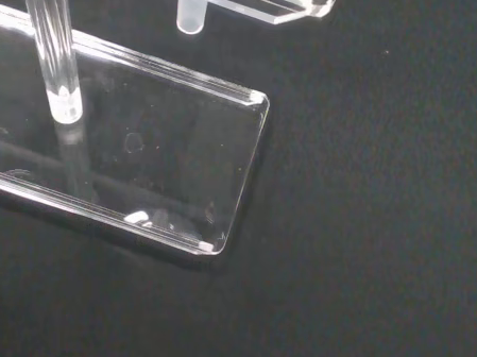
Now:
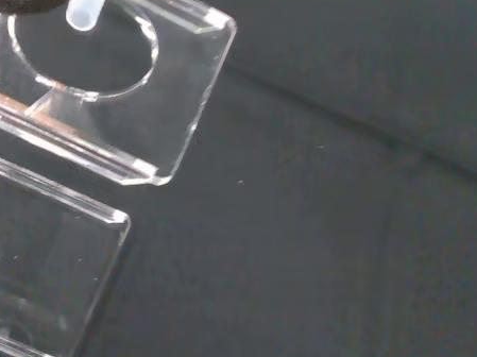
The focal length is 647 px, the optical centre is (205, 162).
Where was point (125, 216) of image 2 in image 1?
[263, 95]
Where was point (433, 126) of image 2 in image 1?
out of view
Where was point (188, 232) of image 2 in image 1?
[333, 107]
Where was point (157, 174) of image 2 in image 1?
[315, 3]
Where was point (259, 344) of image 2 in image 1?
[426, 219]
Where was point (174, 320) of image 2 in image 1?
[328, 200]
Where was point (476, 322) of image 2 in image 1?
out of view
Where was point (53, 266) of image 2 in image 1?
[195, 154]
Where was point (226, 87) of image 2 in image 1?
out of view
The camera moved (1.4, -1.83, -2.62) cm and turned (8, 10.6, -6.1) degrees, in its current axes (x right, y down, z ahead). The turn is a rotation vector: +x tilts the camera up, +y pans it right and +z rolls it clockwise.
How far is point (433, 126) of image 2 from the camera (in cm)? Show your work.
Same point in image 1: out of view, so can't triangulate
Depth ≈ 52.7 cm
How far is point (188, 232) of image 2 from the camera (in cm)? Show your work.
Same point in image 1: (333, 107)
Lens distortion: small
With the camera's turn undone = (333, 107) rotated by (-8, -10.6, 6.1) degrees = (212, 205)
Parallax in y = 205 - 232 = -27 px
Pixels from centre = 205 - 162 = 43 px
Depth = (focal length · move down - pixels from centre · move ahead) / parallax = (647 · (-1.83) - 43 · (-2.62)) / (-27) = (-1184.01 - (-112.66)) / (-27) = -1071.35 / (-27) = 39.7 cm
